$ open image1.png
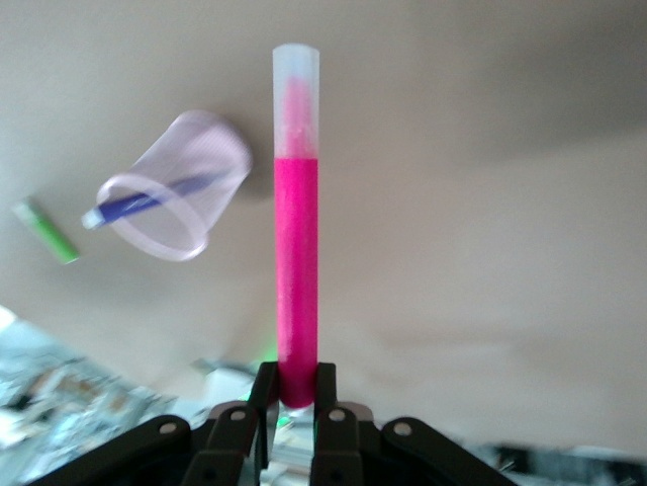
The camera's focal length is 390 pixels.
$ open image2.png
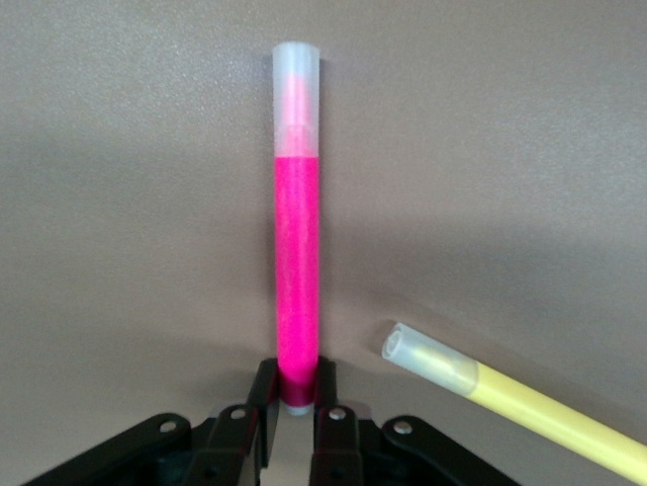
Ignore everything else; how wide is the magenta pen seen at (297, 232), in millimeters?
Around 15 millimeters, I'd say.
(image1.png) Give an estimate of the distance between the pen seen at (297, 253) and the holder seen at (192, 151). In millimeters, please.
Best guess: 222 millimeters.
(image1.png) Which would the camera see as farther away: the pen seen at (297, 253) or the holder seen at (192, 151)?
The more distant is the holder.
